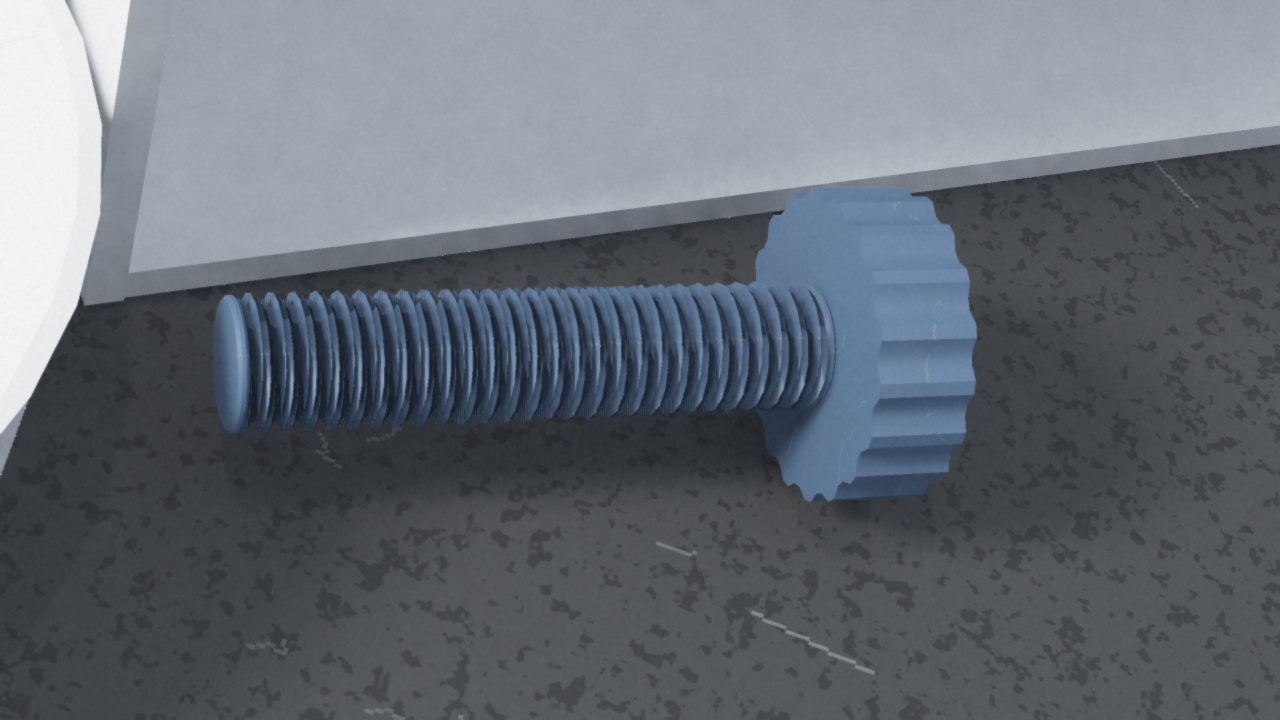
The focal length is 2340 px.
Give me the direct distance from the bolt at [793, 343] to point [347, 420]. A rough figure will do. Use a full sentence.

Taking depth into account, the bolt at [793, 343] and point [347, 420] are 67 mm apart.

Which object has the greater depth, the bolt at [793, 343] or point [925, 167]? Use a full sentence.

Looking at the bolt at [793, 343] and point [925, 167], the one further back is point [925, 167].

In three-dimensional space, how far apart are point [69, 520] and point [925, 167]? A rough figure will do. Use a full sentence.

The real-world distance between point [69, 520] and point [925, 167] is approximately 164 mm.

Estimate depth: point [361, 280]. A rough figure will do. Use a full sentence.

Looking through the camera, point [361, 280] is about 371 mm away.

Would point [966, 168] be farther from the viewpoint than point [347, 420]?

yes

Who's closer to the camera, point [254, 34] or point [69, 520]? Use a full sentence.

Of point [254, 34] and point [69, 520], the lower depth value goes to point [69, 520].

